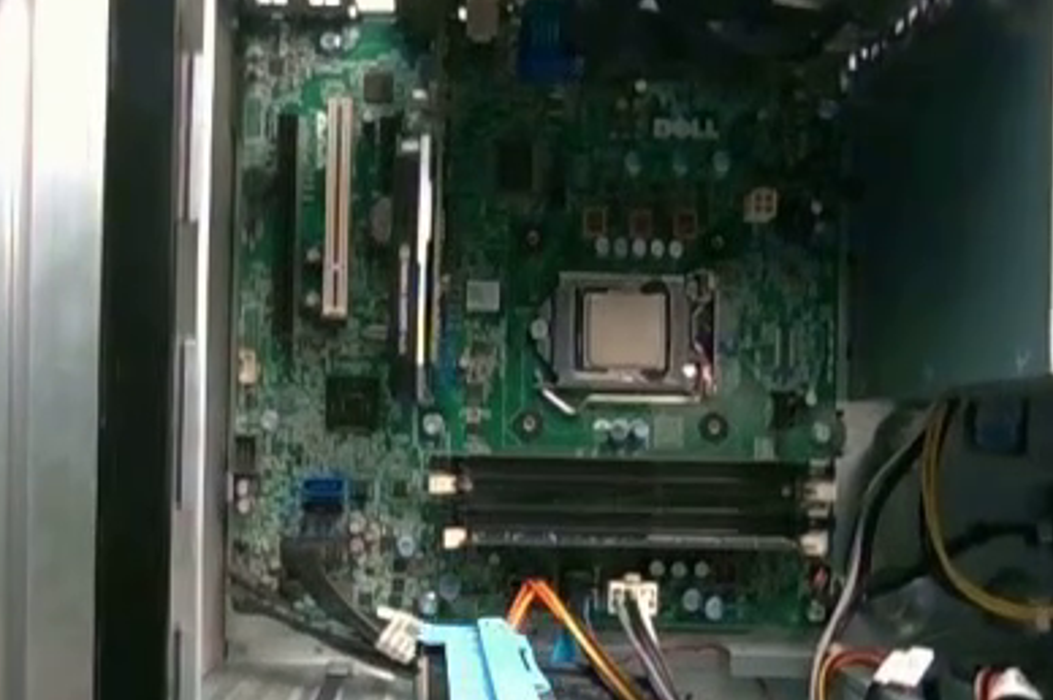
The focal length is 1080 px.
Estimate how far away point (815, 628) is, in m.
0.44
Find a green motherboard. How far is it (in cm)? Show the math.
Position in the image: (625, 248)
Edge pixels: (238, 314), (837, 338)
Apparent span = √((837 - 238)² + (338 - 314)²) = 599 px
Physical span ≈ 24.3 cm
Distance = focal length × physical span / apparent span = 1080 × 24.3 / 599 = 43.8 cm
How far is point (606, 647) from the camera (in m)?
0.41
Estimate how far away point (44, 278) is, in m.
0.45
